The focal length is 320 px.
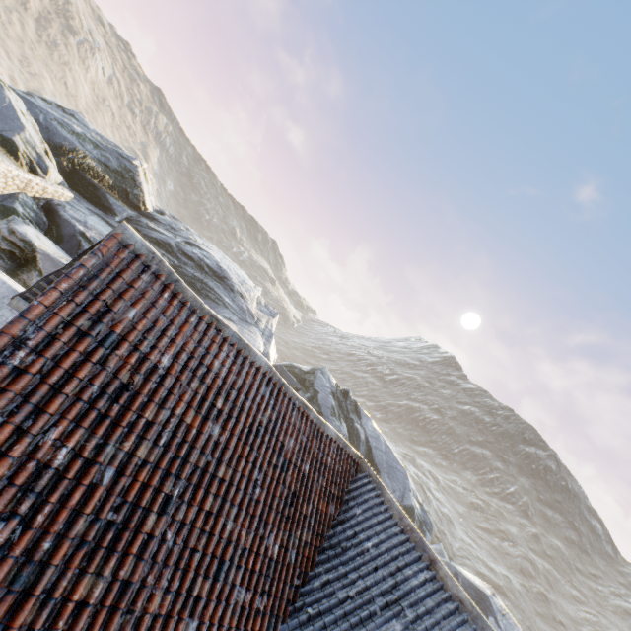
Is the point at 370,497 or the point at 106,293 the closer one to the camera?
the point at 106,293

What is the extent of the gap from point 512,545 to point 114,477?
71.3 meters

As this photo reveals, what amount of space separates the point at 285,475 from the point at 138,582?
283cm

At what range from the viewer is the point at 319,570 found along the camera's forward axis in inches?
240

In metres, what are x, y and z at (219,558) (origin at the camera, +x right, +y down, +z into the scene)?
(-1.39, 3.52, 4.57)

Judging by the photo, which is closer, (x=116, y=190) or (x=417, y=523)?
(x=116, y=190)

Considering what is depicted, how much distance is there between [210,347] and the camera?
16.9 ft

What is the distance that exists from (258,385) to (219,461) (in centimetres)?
149

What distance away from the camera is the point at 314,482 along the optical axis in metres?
6.75

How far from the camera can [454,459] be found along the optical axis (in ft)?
253

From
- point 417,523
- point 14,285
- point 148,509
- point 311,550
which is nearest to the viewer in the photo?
point 148,509

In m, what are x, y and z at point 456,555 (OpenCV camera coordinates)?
(17.62, 29.89, 39.28)

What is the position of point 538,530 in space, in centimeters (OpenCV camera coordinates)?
(4618, 4455, 6525)

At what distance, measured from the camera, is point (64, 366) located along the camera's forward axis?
11.3 feet

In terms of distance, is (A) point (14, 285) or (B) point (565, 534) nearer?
(A) point (14, 285)

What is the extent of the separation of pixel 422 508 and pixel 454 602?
2031cm

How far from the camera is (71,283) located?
3.67 meters

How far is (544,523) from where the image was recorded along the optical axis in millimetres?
69062

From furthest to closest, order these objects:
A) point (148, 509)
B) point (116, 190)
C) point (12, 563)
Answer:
point (116, 190) > point (148, 509) > point (12, 563)

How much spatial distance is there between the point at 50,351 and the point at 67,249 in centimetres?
1372

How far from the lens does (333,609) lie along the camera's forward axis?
558 centimetres

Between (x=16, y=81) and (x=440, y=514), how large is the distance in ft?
380

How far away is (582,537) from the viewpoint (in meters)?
70.8
